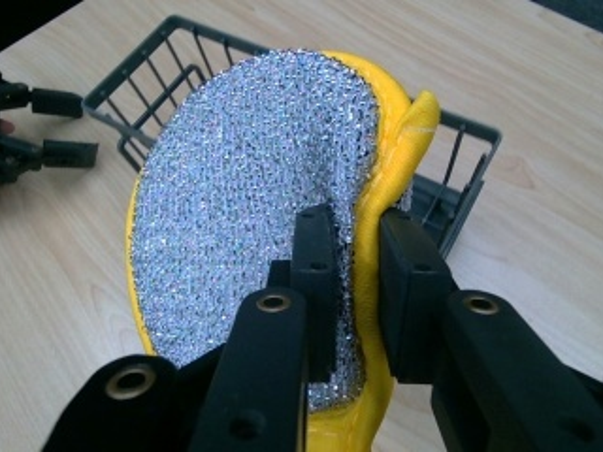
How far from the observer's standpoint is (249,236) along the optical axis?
119 mm

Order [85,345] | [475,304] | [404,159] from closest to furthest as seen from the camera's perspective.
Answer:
[475,304] < [404,159] < [85,345]

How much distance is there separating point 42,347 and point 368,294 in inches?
11.63

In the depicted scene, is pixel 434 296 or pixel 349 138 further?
pixel 349 138

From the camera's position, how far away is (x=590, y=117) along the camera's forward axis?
31.7 cm

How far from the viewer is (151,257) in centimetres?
14.1

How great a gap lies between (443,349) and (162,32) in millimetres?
278

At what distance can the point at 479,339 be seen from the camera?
0.199ft

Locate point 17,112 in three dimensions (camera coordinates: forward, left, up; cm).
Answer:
(40.9, 27.6, 11.1)

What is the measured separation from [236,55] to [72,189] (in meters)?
0.194

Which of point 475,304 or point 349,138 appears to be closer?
point 475,304

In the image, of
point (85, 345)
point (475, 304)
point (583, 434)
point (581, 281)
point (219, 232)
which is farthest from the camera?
point (85, 345)

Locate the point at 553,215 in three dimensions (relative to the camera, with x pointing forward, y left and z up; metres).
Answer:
(0.287, -0.182, 0.008)

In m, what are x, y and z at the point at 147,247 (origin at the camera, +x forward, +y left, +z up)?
(0.142, 0.052, -0.007)

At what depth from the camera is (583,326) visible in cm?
25.2

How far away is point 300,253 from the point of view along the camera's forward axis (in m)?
0.082

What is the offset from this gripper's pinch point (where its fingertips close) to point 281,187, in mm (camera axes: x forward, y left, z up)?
(3, 19, 17)

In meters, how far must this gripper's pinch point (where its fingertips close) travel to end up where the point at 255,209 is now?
0.030

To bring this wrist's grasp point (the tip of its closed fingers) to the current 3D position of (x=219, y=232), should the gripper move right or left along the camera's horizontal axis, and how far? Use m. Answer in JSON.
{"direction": "left", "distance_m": 0.039}

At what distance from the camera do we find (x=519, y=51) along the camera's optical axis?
355 mm

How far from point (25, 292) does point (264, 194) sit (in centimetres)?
29.1

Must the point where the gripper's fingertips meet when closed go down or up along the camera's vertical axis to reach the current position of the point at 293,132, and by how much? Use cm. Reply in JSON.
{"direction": "up", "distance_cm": 3.2}

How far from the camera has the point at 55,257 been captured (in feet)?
1.086

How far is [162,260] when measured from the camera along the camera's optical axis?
0.450 feet

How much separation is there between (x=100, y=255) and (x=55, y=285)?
3.9 cm
